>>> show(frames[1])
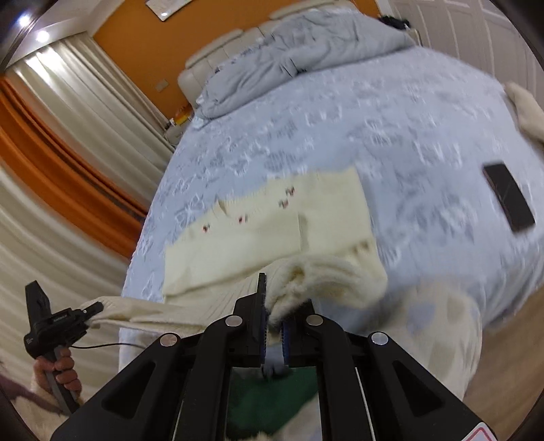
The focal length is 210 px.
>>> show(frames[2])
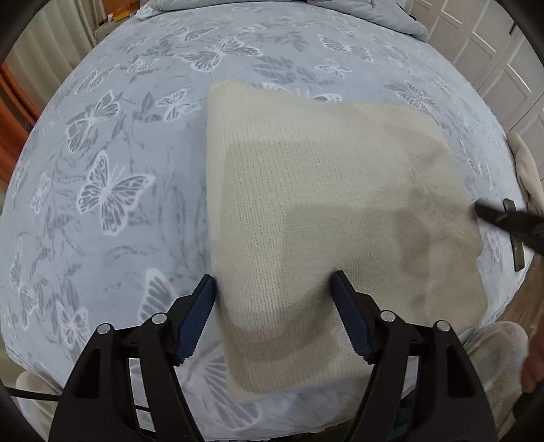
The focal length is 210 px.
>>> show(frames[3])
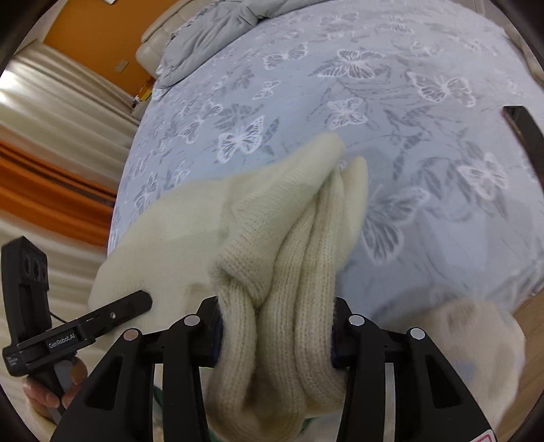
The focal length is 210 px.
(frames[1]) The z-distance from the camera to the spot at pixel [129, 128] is 1.471 metres.
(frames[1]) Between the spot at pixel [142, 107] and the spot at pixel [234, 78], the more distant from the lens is the spot at pixel [142, 107].
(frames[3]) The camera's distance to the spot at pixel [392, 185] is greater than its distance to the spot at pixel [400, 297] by 0.035 metres.
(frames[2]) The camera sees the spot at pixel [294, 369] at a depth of 0.095 metres.
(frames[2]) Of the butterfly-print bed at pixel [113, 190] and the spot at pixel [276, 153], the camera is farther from the butterfly-print bed at pixel [113, 190].
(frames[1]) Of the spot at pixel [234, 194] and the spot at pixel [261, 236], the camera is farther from the spot at pixel [234, 194].
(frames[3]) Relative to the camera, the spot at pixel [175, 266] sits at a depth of 0.173 metres.
